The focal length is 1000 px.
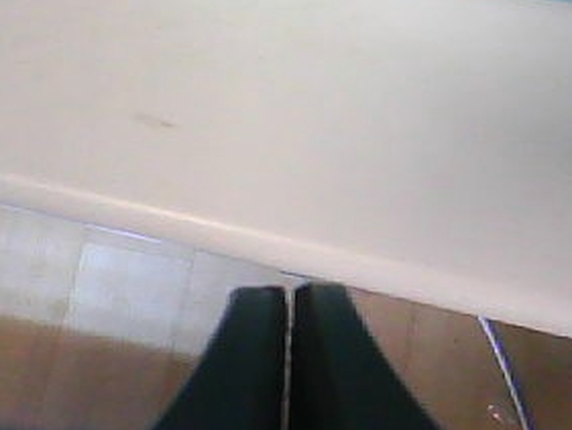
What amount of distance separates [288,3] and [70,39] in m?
0.08

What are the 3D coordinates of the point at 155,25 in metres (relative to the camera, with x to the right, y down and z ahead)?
(-0.047, -0.068, 0.357)

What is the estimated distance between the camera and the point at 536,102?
1.149 feet

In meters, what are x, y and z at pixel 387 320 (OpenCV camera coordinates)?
(0.114, 0.118, 1.142)

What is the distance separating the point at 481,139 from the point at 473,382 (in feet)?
2.69

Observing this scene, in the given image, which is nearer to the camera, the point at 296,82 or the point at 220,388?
the point at 220,388

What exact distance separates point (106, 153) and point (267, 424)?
0.898ft

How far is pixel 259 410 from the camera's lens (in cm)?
8.7

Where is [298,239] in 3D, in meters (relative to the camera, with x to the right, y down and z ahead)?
(0.004, 0.008, 0.344)

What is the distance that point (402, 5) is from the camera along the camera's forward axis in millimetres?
357

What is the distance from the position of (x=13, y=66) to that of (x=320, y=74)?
110 mm

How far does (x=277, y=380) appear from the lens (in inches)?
3.66

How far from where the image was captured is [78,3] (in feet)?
1.18

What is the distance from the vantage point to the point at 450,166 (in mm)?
348

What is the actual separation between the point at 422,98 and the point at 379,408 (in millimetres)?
273

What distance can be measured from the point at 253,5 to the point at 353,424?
289 millimetres

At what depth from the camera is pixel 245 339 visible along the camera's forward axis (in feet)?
0.32

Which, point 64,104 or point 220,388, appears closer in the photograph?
point 220,388

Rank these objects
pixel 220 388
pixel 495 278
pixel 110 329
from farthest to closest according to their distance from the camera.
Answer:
pixel 110 329 → pixel 495 278 → pixel 220 388

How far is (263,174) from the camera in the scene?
0.35 meters

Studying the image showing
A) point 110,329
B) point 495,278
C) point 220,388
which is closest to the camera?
point 220,388

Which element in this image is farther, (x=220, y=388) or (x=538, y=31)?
(x=538, y=31)

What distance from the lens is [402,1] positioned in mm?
357
